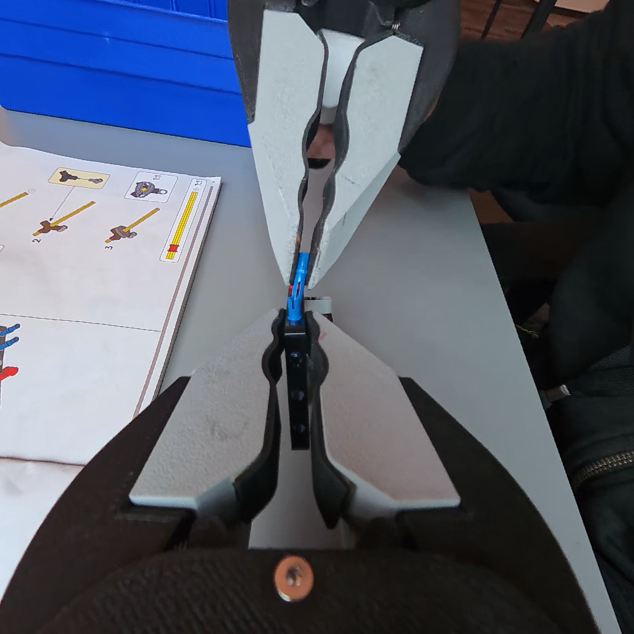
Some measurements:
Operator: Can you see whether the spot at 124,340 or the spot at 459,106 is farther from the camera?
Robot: spot at 459,106
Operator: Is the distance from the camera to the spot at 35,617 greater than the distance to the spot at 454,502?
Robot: No.
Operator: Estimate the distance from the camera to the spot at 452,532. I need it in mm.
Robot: 58
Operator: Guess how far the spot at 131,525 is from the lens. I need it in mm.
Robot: 55
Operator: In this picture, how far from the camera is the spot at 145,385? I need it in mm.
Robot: 184
